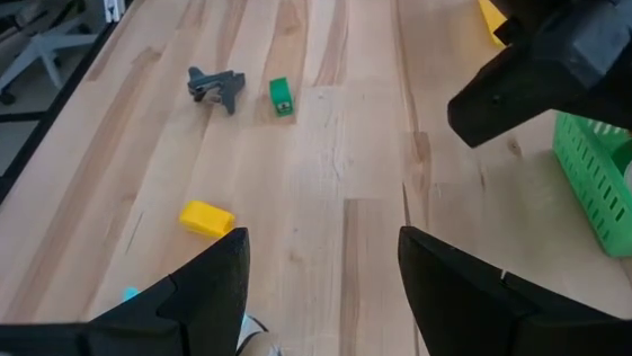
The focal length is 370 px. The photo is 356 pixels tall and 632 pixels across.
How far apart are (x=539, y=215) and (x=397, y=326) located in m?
0.121

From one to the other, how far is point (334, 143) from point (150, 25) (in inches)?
13.17

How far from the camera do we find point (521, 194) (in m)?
0.258

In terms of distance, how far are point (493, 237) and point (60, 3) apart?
10.770 feet

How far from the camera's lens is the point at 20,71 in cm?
210.2

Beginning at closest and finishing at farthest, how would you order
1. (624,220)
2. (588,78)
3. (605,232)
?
(588,78)
(624,220)
(605,232)

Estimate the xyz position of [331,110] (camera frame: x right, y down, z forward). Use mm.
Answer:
(14, -60, 333)

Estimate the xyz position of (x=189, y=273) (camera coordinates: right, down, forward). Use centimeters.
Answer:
(-2.6, 2.0, 7.5)

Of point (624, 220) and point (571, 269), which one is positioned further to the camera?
point (571, 269)

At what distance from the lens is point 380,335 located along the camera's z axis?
0.711 ft

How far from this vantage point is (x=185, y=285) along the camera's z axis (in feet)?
0.227

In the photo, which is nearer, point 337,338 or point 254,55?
point 337,338

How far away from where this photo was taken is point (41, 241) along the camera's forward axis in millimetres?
290

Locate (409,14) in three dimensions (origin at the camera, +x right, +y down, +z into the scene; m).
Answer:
(0.100, -0.177, 0.404)

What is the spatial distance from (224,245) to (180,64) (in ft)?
1.230

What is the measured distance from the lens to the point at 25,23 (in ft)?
8.109

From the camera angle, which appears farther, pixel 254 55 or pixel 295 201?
pixel 254 55

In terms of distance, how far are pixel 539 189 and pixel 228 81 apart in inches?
10.81

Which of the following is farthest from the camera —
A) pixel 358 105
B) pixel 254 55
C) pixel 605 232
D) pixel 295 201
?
pixel 254 55

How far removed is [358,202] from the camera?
273 millimetres

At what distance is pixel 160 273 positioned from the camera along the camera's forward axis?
10.22 inches

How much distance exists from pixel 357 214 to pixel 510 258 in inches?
3.96

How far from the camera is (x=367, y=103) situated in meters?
0.332
